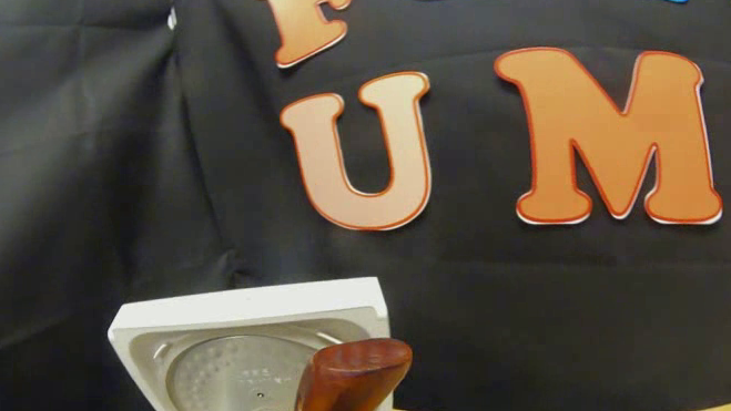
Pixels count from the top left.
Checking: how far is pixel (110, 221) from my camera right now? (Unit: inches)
Looks like 22.8in.
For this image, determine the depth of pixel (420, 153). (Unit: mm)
The depth is 599mm.
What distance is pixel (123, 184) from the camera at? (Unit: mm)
About 623mm.
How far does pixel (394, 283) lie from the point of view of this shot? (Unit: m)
0.660m, roughly.
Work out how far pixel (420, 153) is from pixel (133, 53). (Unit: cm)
73.4cm
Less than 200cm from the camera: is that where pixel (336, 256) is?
Yes
